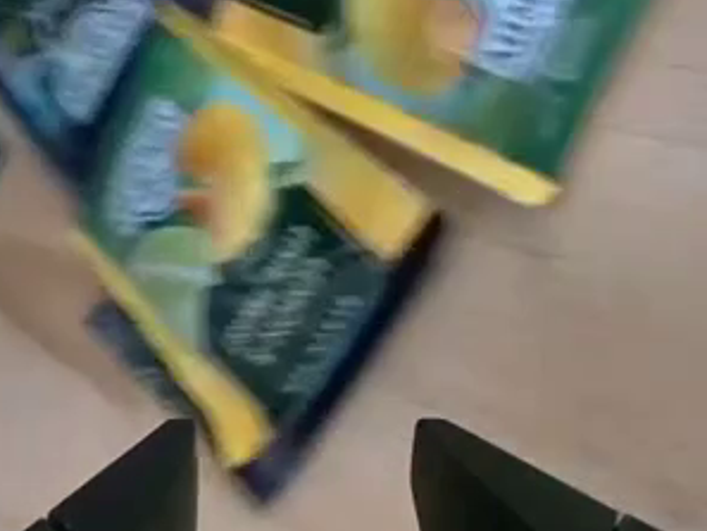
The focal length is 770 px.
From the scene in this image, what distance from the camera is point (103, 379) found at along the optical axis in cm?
18.9

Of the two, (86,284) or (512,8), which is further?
(86,284)

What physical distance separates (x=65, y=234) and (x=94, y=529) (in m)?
0.139

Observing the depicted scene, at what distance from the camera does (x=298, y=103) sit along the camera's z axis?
147 millimetres

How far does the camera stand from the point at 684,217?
0.125 metres

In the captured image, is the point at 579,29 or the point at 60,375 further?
the point at 60,375

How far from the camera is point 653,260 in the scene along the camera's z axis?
5.04 inches

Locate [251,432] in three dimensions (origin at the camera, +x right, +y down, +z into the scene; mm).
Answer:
(-21, 34, 154)

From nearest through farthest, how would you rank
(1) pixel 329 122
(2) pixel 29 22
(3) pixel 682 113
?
(3) pixel 682 113
(1) pixel 329 122
(2) pixel 29 22

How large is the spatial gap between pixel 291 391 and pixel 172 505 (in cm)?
6.9

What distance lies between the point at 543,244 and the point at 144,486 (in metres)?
0.083

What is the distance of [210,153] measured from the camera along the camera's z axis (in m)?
0.154

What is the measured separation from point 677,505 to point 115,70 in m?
0.138

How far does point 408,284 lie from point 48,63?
0.105 meters

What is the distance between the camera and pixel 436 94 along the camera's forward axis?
0.450 feet

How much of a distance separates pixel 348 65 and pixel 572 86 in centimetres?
4.0

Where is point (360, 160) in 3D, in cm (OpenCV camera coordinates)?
(0.1, -1.8, 13.8)

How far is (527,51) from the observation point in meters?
0.130

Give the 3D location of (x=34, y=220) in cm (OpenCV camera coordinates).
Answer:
(-8.5, -1.2, 19.7)

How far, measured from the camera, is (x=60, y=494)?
0.661ft

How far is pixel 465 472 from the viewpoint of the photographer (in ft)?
0.287

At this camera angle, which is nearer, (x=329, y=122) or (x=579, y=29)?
(x=579, y=29)

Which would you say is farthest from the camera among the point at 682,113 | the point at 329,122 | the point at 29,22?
the point at 29,22
